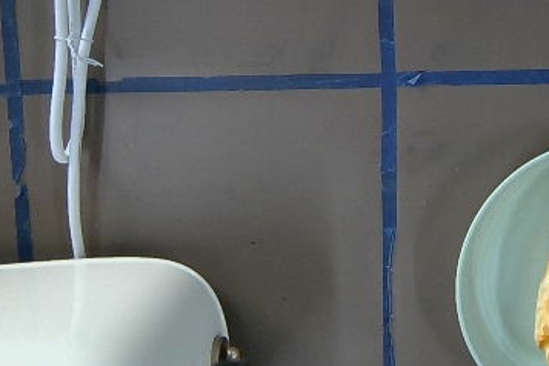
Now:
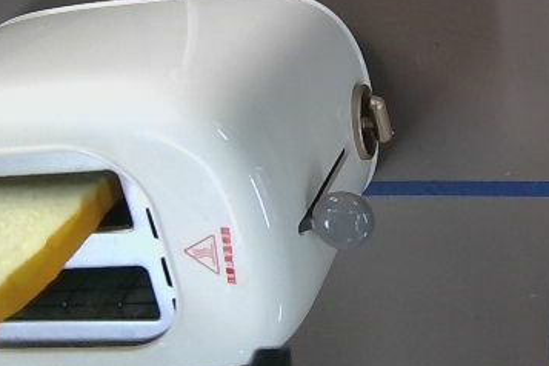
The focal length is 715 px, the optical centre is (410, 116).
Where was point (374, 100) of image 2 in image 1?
[230, 350]
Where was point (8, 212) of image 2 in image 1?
out of view
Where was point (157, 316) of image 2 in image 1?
out of view
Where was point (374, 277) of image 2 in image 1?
out of view
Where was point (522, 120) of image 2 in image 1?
[352, 361]
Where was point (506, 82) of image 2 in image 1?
[340, 329]
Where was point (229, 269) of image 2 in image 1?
out of view
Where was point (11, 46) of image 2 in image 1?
out of view
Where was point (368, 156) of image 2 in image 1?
out of view
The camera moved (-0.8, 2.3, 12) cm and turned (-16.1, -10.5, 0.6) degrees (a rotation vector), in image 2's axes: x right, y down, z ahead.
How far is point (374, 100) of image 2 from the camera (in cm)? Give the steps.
In image 1: (230, 350)
Lens distortion: small
With the camera's turn undone = (230, 350) rotated by (16.1, 10.5, -0.6) degrees = (372, 138)
Parallax in y = 138 - 100 = 38 px
Pixels from centre = 138 - 116 = 22 px
Depth = (focal length * move down - pixels from centre * move ahead) / parallax = (715 * 2.3 - 22 * 12) / 38 = (1644.5 - 264) / 38 = 1380.5 / 38 = 36.3 cm
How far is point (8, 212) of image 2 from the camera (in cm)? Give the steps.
In image 1: out of view, so can't triangulate
Depth ≈ 26.5 cm
